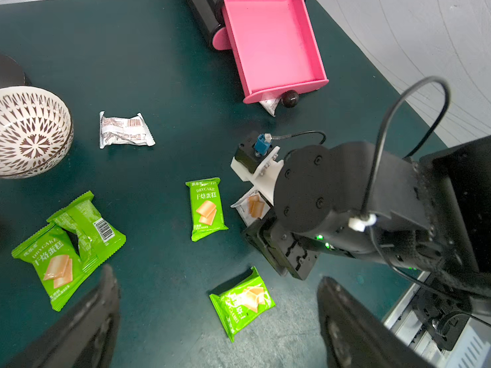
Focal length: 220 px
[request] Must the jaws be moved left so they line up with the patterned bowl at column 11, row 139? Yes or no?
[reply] Yes.
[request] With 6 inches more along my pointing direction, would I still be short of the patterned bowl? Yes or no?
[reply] Yes.
